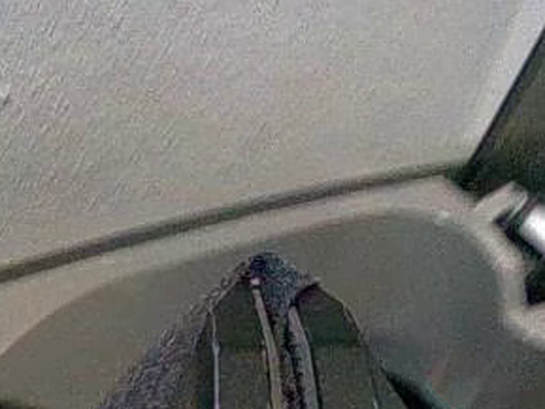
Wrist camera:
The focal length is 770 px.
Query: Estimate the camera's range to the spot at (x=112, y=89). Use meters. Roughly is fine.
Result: Depth: 0.41 m.
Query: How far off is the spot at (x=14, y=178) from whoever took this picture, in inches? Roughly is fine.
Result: 16 in from the camera.
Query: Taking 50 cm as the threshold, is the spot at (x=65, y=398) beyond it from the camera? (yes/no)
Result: No.
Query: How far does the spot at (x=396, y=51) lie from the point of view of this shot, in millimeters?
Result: It's 511 mm away.
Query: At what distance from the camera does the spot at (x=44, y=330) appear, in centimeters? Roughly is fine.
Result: Close to 26 cm.
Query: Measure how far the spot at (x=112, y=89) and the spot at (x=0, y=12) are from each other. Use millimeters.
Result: Roughly 76 mm.
